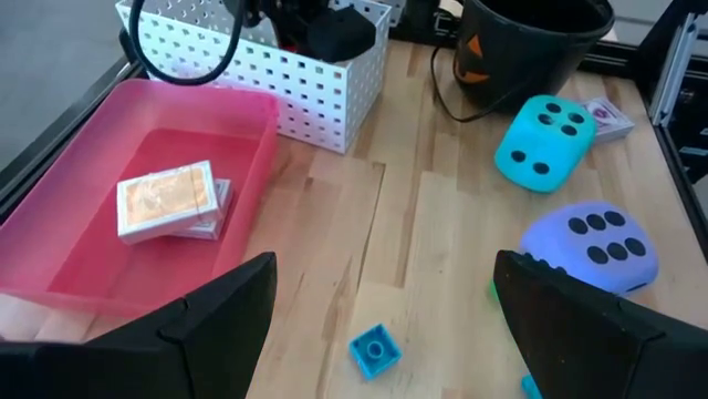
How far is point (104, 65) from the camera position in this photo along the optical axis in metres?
1.937

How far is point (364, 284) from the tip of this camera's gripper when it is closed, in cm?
24.8

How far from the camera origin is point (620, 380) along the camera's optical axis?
63 millimetres

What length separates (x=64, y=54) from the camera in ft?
6.490

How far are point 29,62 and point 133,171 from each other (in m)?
2.251

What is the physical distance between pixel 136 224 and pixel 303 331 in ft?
0.599

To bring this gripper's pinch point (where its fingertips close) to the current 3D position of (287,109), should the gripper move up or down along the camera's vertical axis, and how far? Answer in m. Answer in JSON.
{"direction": "up", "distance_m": 0.128}

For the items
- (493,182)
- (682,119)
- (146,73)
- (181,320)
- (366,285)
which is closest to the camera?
(181,320)

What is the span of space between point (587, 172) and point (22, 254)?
23.95 inches

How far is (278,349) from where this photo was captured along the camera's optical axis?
0.311 metres

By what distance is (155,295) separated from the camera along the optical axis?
1.090 feet

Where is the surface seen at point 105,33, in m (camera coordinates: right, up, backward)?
(-1.497, 1.004, -2.109)

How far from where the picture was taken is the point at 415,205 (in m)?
0.408

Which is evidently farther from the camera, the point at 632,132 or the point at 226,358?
the point at 632,132

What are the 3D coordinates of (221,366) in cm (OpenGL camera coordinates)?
(-2.7, -3.3, -7.2)

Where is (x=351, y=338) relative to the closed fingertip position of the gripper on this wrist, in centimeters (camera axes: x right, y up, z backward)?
(-1.5, -10.2, -21.0)

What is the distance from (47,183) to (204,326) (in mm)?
372

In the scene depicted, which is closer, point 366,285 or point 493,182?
point 366,285

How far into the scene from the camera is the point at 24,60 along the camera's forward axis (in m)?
1.929

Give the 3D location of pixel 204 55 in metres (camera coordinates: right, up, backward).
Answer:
(-0.172, 0.165, -0.401)

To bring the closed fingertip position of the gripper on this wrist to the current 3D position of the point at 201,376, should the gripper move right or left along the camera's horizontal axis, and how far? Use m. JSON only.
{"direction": "left", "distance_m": 0.038}

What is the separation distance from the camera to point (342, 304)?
0.338 metres

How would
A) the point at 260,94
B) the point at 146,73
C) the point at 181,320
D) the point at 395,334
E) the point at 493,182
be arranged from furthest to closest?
the point at 146,73 → the point at 493,182 → the point at 260,94 → the point at 395,334 → the point at 181,320

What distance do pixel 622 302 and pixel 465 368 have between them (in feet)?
0.889

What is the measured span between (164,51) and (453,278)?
16.35 inches

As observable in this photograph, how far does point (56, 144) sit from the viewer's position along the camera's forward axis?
406 millimetres

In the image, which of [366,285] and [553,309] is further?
[366,285]
